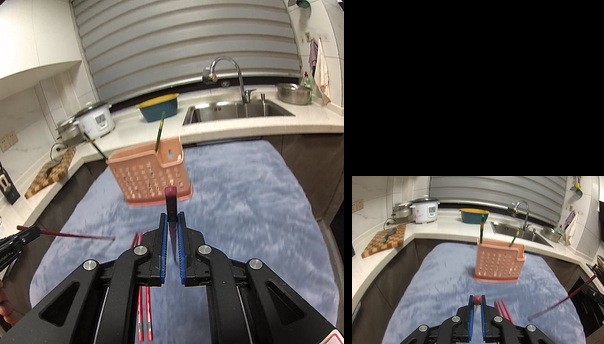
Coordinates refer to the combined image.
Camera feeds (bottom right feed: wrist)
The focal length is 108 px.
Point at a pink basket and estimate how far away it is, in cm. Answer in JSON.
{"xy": [499, 261], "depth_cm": 35.9}
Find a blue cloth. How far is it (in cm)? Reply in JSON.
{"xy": [445, 279], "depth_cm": 38.8}
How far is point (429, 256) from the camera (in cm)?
50.7
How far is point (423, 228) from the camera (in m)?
0.686
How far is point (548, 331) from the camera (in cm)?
24.4
